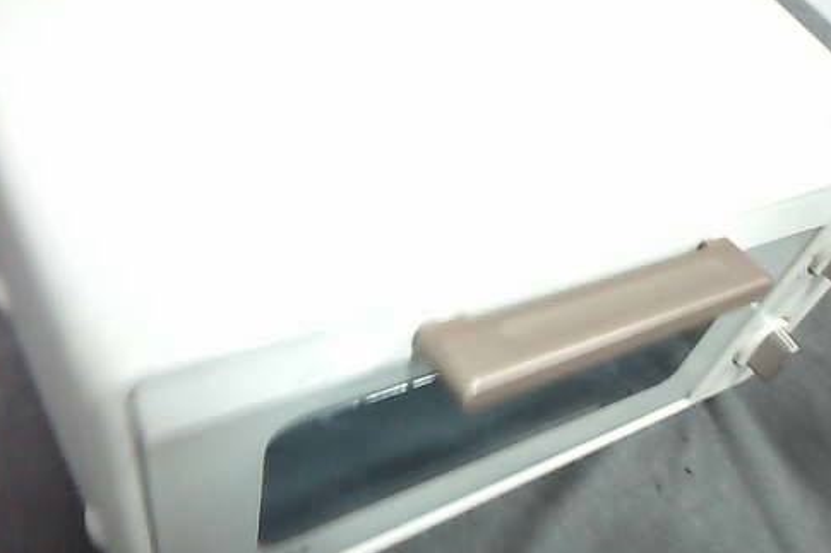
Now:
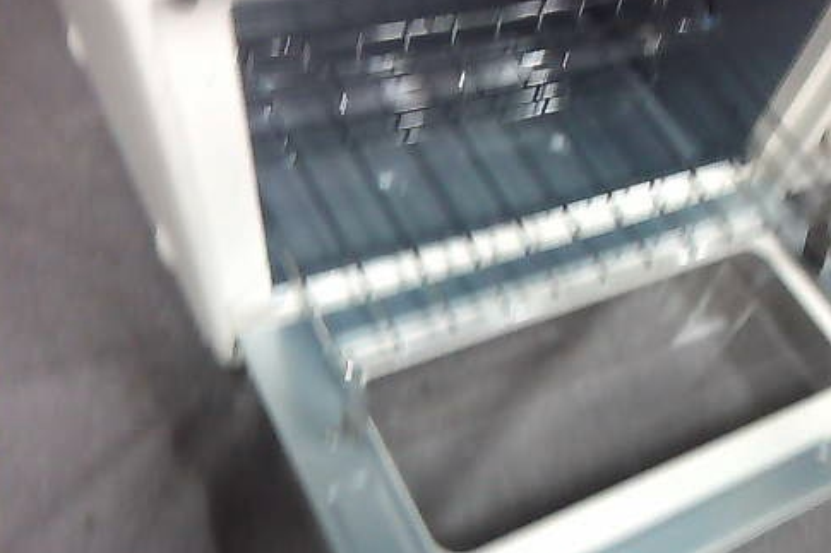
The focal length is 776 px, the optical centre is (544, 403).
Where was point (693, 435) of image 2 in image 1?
out of view
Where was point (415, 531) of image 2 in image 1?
out of view
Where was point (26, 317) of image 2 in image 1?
out of view
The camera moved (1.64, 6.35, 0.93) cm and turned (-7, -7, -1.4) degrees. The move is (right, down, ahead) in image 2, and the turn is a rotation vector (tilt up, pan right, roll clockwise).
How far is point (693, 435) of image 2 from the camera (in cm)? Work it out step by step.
In image 1: out of view, so can't triangulate
Depth ~ 38.4 cm
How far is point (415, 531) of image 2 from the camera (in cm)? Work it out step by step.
In image 1: out of view, so can't triangulate
Depth ~ 28.8 cm
